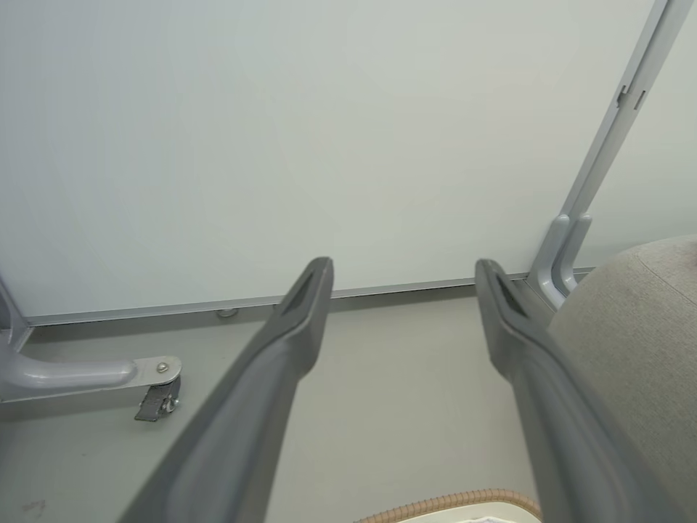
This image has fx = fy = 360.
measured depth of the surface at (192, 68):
0.423 metres
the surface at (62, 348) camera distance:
0.638 metres
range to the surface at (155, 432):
0.541 metres
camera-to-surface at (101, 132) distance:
0.445 metres
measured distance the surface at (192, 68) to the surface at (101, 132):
0.136 metres
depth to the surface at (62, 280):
0.555 metres
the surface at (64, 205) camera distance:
0.490 metres
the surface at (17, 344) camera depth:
0.567 metres
